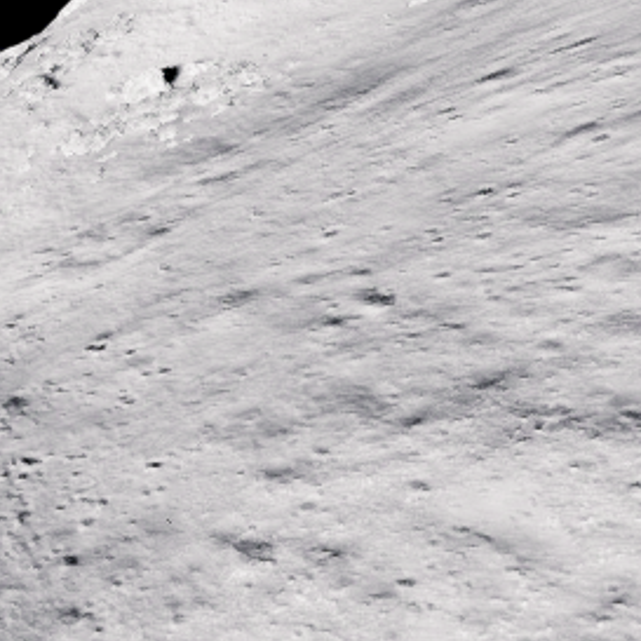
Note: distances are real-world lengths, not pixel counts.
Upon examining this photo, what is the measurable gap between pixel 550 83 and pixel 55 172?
928 inches

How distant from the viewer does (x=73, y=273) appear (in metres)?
25.6

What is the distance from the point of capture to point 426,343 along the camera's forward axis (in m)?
13.9

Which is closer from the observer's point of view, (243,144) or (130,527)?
(130,527)

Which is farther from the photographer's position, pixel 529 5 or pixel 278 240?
pixel 529 5

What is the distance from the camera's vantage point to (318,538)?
36.6ft

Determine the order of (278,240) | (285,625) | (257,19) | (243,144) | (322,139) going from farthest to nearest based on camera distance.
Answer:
(257,19) > (243,144) > (322,139) > (278,240) > (285,625)

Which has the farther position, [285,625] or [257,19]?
[257,19]

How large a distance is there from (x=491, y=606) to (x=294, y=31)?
1307 inches

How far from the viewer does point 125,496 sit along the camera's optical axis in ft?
44.5

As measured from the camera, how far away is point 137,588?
11601 millimetres

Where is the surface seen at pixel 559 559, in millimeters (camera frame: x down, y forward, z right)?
(2871, 9536, 2762)

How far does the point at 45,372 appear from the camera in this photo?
19411 millimetres

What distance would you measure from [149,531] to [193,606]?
207 cm

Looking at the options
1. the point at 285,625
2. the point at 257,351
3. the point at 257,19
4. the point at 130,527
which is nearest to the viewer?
the point at 285,625

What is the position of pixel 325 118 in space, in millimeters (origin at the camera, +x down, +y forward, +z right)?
(-7150, 27042, -45)

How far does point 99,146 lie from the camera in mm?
34679

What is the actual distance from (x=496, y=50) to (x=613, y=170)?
10115 mm

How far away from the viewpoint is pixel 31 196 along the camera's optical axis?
33.8 m

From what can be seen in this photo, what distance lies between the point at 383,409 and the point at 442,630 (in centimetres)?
423

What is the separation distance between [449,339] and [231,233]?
9.81 metres

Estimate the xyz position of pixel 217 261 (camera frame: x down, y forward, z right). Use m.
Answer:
(-1.61, 20.47, -2.97)

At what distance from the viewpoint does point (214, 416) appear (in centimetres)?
1452
